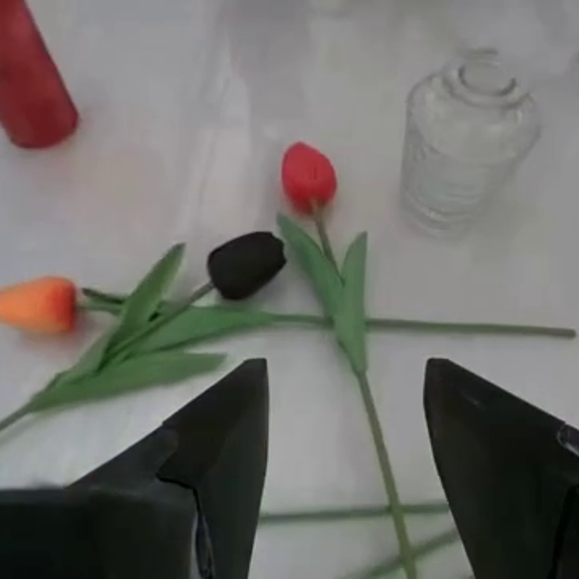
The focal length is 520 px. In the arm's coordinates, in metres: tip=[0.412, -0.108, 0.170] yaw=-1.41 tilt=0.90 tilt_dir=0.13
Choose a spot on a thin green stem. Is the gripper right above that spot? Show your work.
Thin green stem: pixel (349, 513)
Spot straight below the gripper: (310, 515)
Error right in the image ~ 0.019 m
Error up in the image ~ 0.001 m
Image right, in the arm's axes = (cos(yaw), sin(yaw)) = (cos(-1.41), sin(-1.41)) = (0.160, -0.987)
Image up, in the arm's axes = (-sin(yaw), cos(yaw)) = (0.987, 0.160)
Move = error right * image right + error up * image up = 0.019 * (0.160, -0.987) + 0.001 * (0.987, 0.160) = (0.004, -0.019) m
New position = tip + move = (0.412, -0.108) + (0.004, -0.019) = (0.416, -0.127) m
Length of the move = sqrt(0.004**2 + (-0.019)**2) = 0.019 m
Lined up (within 0.02 m)? 0.019 < 0.02, so yes
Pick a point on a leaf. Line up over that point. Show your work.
Leaf: pixel (168, 367)
Spot straight below the gripper: (310, 515)
Error right in the image ~ -0.075 m
Error up in the image ~ 0.071 m
Image right, in the arm's axes = (cos(yaw), sin(yaw)) = (cos(-1.41), sin(-1.41)) = (0.160, -0.987)
Image up, in the arm's axes = (-sin(yaw), cos(yaw)) = (0.987, 0.160)
Move = error right * image right + error up * image up = -0.075 * (0.160, -0.987) + 0.071 * (0.987, 0.160) = (0.058, 0.085) m
New position = tip + move = (0.412, -0.108) + (0.058, 0.085) = (0.470, -0.023) m
Length of the move = sqrt(0.058**2 + 0.085**2) = 0.103 m
Lined up already (within 0.02 m)? 0.103 >= 0.02, so no
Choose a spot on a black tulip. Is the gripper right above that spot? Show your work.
Black tulip: pixel (246, 259)
Spot straight below the gripper: (310, 515)
Error right in the image ~ -0.035 m
Error up in the image ~ 0.124 m
Image right, in the arm's axes = (cos(yaw), sin(yaw)) = (cos(-1.41), sin(-1.41)) = (0.160, -0.987)
Image up, in the arm's axes = (-sin(yaw), cos(yaw)) = (0.987, 0.160)
Move = error right * image right + error up * image up = -0.035 * (0.160, -0.987) + 0.124 * (0.987, 0.160) = (0.117, 0.054) m
New position = tip + move = (0.412, -0.108) + (0.117, 0.054) = (0.529, -0.054) m
Length of the move = sqrt(0.117**2 + 0.054**2) = 0.129 m
Lined up (within 0.02 m)? 0.129 >= 0.02, so no
